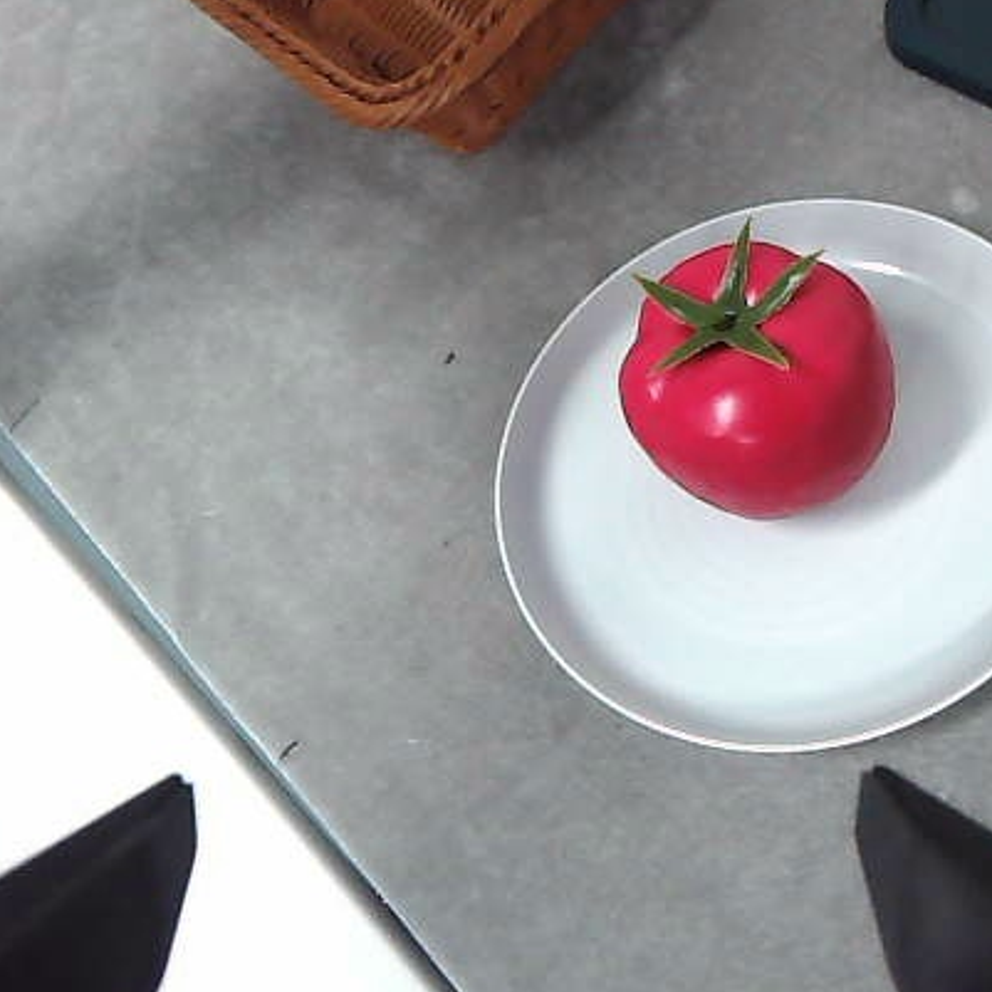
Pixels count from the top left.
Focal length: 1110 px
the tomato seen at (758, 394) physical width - 75 millimetres.
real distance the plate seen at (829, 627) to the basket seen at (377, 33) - 341 millimetres.
